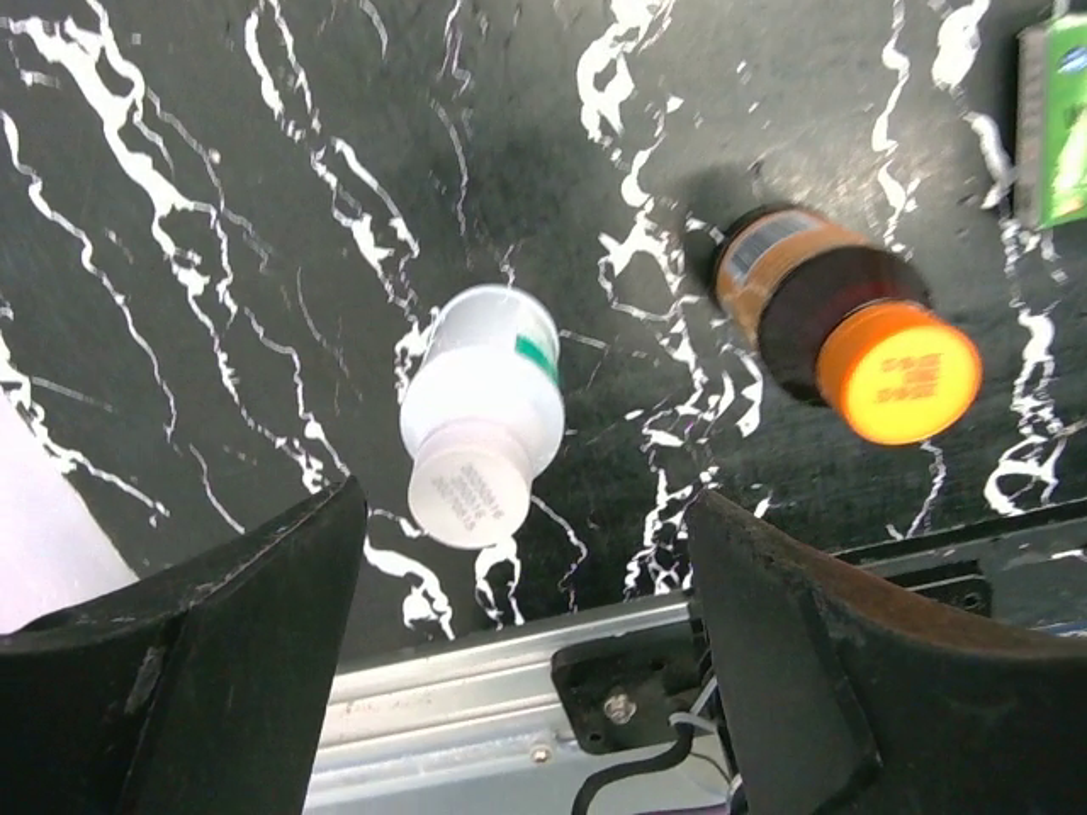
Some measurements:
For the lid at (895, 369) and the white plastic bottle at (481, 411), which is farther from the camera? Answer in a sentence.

When the lid at (895, 369) and the white plastic bottle at (481, 411) are compared by camera distance, the farther is the white plastic bottle.

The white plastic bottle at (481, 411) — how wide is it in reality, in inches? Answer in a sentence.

The true width of the white plastic bottle at (481, 411) is 1.7 in.

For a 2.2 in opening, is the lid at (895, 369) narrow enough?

Yes.

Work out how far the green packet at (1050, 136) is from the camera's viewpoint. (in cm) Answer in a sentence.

In camera coordinates, the green packet at (1050, 136) has a depth of 19.3 cm.

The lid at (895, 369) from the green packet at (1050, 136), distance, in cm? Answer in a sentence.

The direct distance between the lid at (895, 369) and the green packet at (1050, 136) works out to 11.6 cm.

